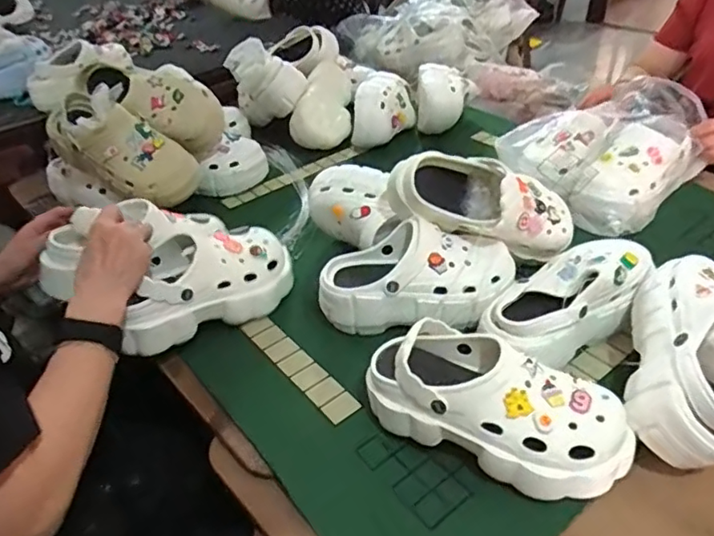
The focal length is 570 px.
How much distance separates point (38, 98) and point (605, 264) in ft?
3.373

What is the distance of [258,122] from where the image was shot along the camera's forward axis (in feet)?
3.926

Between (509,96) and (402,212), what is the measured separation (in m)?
0.714

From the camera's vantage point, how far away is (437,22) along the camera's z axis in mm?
1443

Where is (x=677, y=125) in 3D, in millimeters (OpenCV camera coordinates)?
(488, -217, 895)

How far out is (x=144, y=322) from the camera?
2.154 feet

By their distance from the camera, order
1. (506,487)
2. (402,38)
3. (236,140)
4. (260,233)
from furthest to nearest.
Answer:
(402,38) → (236,140) → (260,233) → (506,487)

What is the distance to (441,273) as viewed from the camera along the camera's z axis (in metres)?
0.706

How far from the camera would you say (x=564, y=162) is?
0.908 metres

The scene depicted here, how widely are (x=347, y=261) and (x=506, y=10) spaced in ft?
3.630

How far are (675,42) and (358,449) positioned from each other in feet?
3.492

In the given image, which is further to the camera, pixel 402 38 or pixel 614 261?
pixel 402 38

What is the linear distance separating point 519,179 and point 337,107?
1.727ft

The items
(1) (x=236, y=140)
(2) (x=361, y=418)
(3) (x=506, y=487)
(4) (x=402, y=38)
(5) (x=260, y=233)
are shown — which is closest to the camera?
(3) (x=506, y=487)

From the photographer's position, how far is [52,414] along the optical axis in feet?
1.713

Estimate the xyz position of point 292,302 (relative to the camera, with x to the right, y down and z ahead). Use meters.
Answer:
(-0.086, 0.047, 0.769)

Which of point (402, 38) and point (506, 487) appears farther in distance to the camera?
point (402, 38)

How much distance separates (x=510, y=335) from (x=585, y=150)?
42.9 cm

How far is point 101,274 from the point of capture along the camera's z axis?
0.611 meters

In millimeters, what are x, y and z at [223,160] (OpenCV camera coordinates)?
(-237, -189, 1011)

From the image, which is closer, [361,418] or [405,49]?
[361,418]

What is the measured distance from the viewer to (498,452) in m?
0.551

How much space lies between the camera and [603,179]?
86.0 cm
